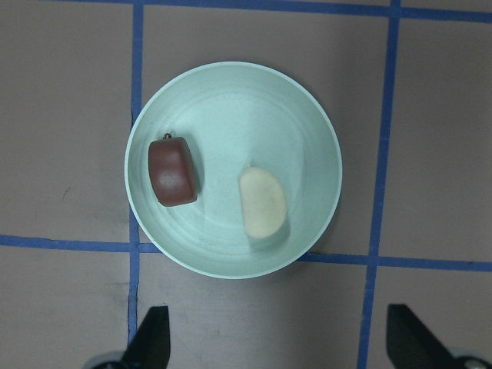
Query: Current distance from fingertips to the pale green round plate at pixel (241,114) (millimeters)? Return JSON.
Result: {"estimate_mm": 222}
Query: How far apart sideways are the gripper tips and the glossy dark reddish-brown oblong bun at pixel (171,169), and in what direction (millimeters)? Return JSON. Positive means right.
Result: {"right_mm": -79}
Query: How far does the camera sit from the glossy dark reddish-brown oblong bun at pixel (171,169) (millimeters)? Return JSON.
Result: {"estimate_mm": 312}
